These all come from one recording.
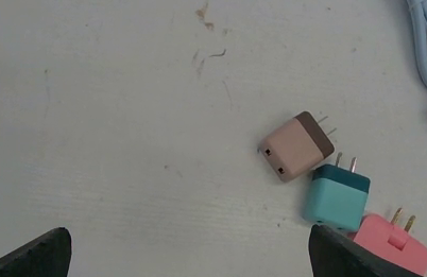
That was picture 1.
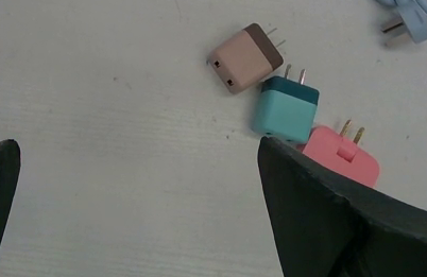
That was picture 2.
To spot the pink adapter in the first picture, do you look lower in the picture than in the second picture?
yes

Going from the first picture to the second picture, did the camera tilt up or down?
down

